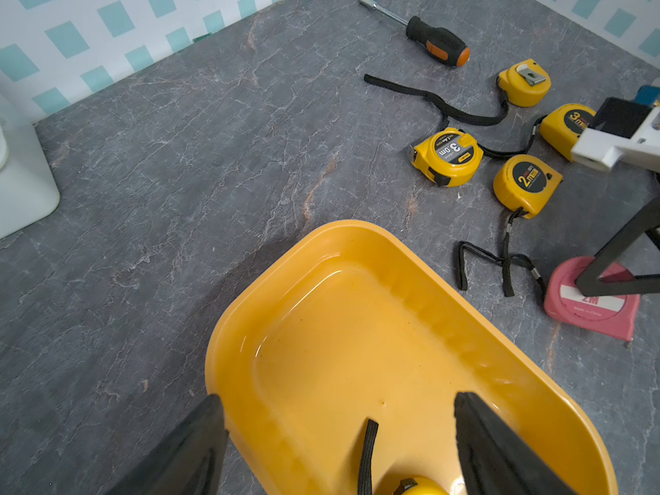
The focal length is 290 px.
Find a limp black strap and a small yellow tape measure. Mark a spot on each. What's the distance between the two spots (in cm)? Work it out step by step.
Limp black strap: pixel (470, 119), depth ≈ 35.4 cm
Small yellow tape measure: pixel (525, 185), depth ≈ 29.3 cm
Gap in the image plane ≈ 9.3 cm
Depth gap = 35.4 − 29.3 = 6.1 cm
Total distance = √(gap in the image plane² + depth gap²) = √(9.3² + 6.1²) = 11.1 cm
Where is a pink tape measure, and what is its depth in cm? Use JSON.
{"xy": [605, 315], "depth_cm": 24.1}
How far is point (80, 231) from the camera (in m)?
0.290
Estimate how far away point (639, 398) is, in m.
0.243
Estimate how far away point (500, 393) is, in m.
0.229
